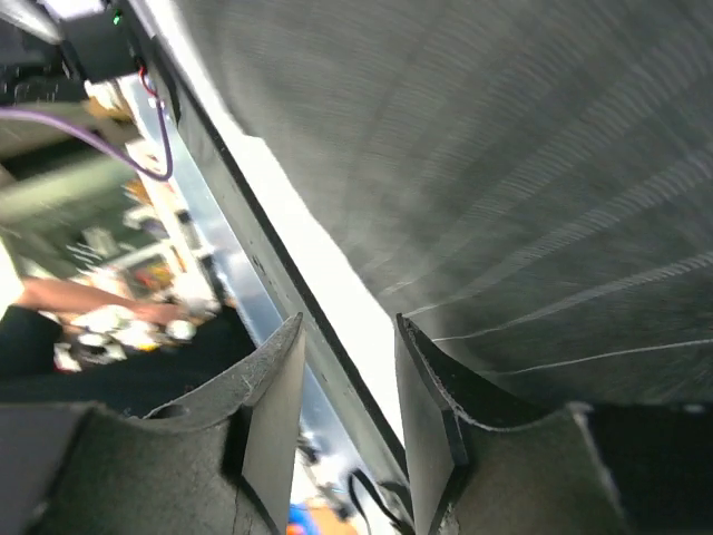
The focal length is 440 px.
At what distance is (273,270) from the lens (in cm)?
40.0

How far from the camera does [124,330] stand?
0.873 meters

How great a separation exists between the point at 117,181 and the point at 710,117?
5.452 meters

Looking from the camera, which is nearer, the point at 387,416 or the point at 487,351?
the point at 487,351

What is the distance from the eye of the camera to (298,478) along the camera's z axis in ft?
3.314

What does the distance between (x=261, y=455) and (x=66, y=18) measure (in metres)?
0.506

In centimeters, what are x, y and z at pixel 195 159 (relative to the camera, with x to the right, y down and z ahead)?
(-17.7, -12.1, 48.4)

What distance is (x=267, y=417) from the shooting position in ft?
0.282

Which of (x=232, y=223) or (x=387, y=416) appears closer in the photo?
(x=387, y=416)

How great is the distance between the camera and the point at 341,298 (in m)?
0.268

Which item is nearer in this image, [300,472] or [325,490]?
[325,490]

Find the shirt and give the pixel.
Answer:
[501,167]

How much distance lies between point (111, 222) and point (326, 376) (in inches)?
201.19

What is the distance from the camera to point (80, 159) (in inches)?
180.59

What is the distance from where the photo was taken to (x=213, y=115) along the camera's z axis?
0.342 meters

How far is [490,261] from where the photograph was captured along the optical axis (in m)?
0.123

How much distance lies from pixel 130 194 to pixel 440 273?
5.331 m

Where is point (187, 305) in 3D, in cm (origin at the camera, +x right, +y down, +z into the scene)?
(-42.0, 9.4, 109.6)
